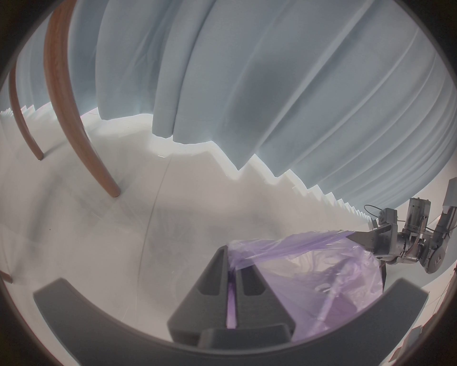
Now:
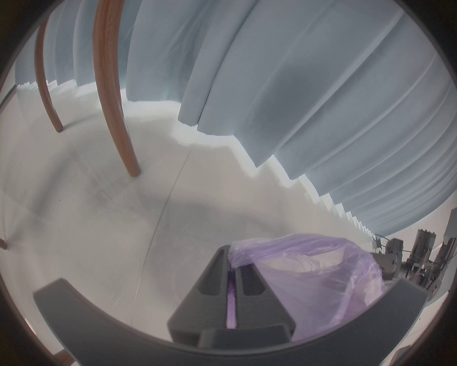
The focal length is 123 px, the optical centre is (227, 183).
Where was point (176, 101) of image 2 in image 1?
[149, 113]
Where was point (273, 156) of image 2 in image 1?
[255, 155]
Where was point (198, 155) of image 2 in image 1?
[178, 164]
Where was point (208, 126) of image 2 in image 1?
[184, 135]
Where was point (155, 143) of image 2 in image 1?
[133, 159]
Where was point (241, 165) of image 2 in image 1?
[223, 168]
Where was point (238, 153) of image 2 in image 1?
[219, 156]
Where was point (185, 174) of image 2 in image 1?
[166, 187]
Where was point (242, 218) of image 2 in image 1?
[229, 222]
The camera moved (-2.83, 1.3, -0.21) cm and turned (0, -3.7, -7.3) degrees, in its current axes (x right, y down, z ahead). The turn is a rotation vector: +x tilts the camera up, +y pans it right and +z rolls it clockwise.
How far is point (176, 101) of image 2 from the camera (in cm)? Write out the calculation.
In image 1: (149, 113)
Lens distortion: too large to triangulate
Depth by eye ≈ 35.5 cm
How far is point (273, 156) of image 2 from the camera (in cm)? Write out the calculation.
In image 1: (255, 155)
Lens distortion: small
With the camera's turn undone = (255, 155) rotated by (0, 3.7, 7.3) degrees = (267, 159)
Parallax in x = 267 - 273 = -6 px, too small to triangulate
Depth by eye ≈ 48.4 cm
